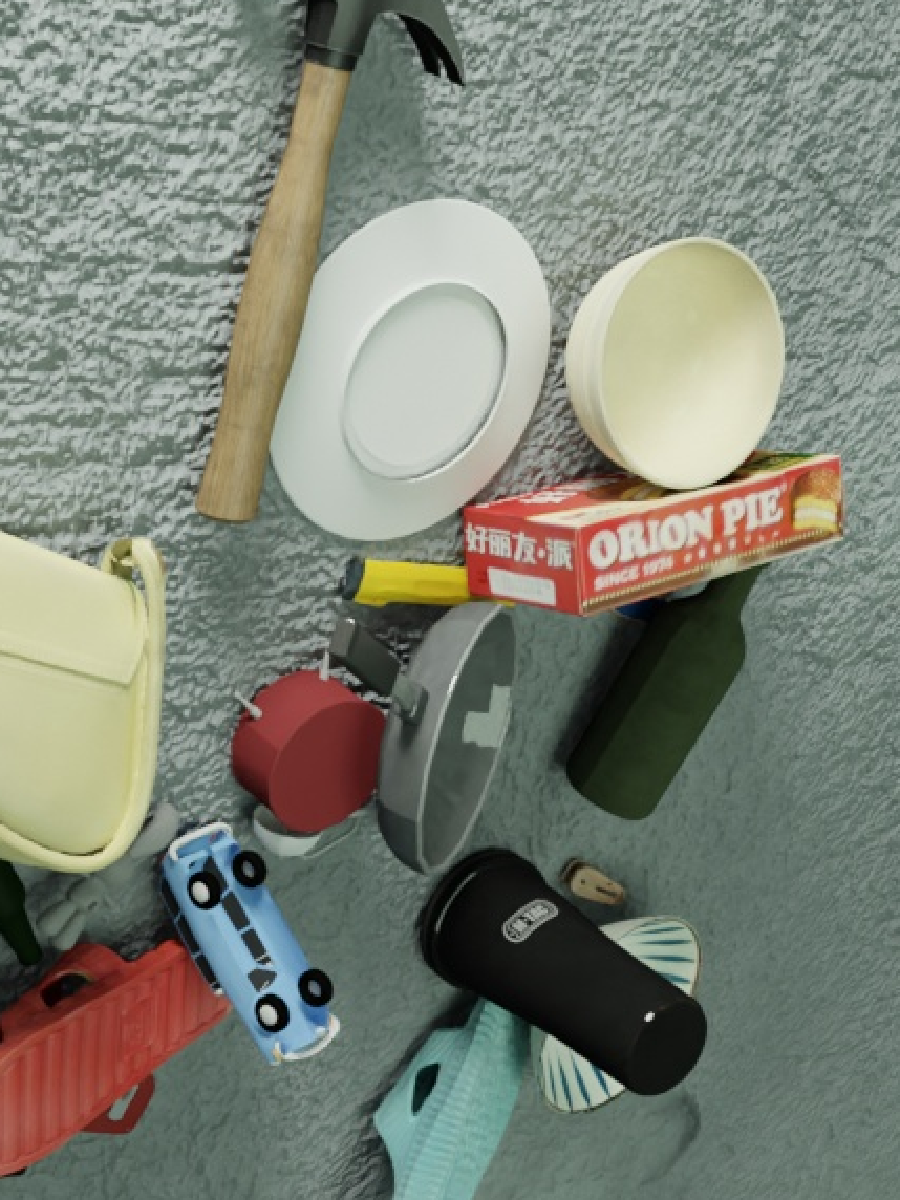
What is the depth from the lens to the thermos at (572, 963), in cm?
132.5
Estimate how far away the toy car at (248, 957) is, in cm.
117.8
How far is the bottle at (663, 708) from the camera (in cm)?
134.8
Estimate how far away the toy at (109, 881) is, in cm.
113.4
